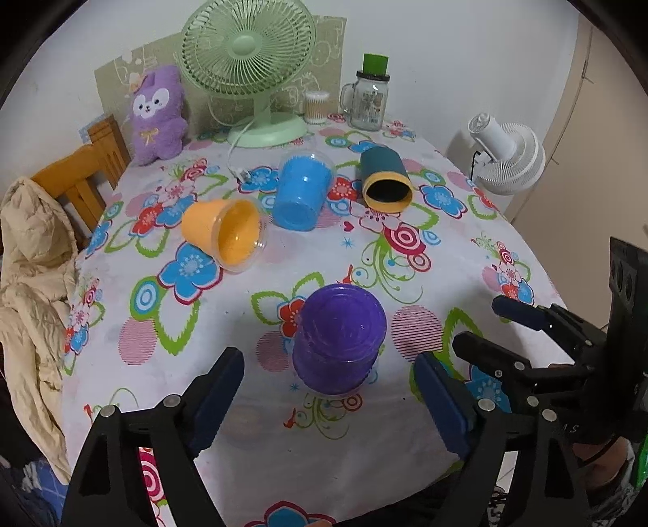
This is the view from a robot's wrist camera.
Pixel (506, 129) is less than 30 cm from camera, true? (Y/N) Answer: N.
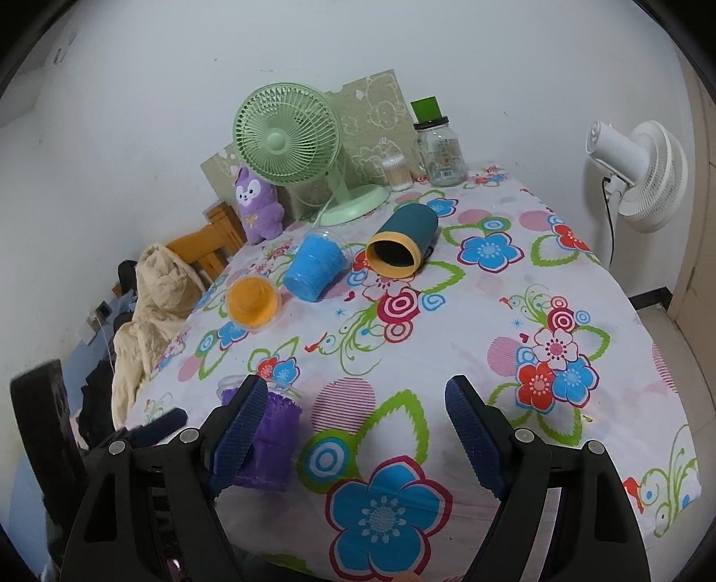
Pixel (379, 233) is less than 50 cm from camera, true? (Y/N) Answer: Y.
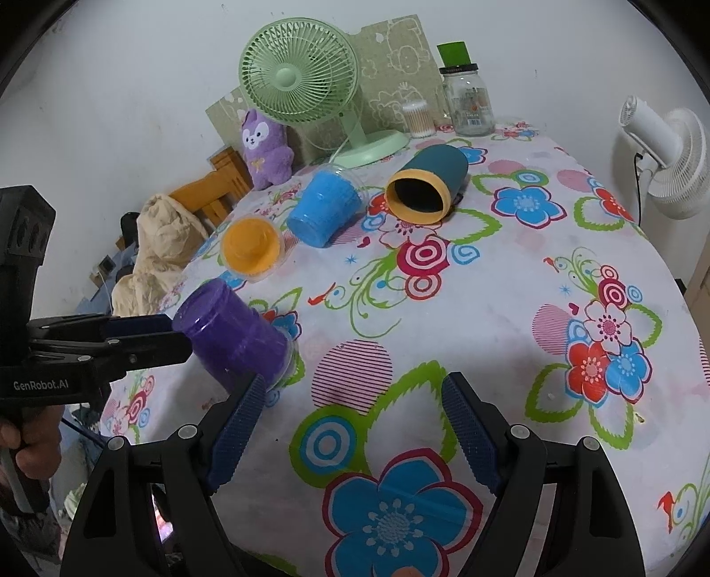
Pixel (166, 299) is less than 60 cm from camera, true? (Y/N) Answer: Y.
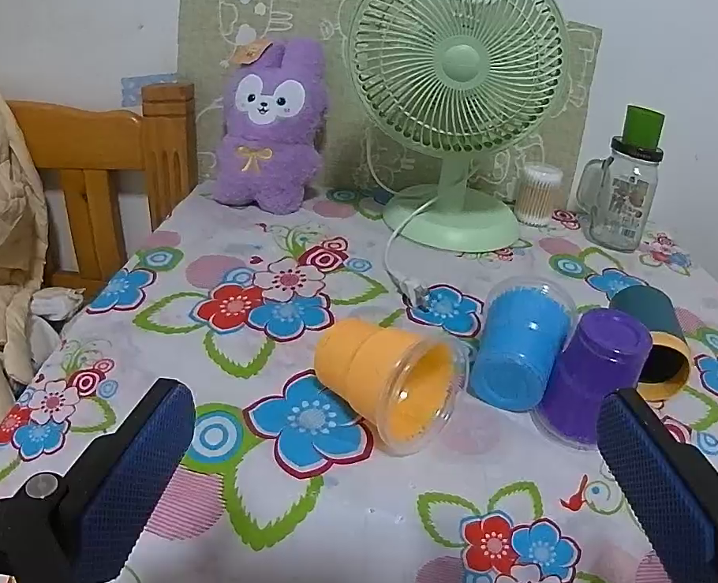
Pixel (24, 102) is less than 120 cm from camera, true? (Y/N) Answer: Y.
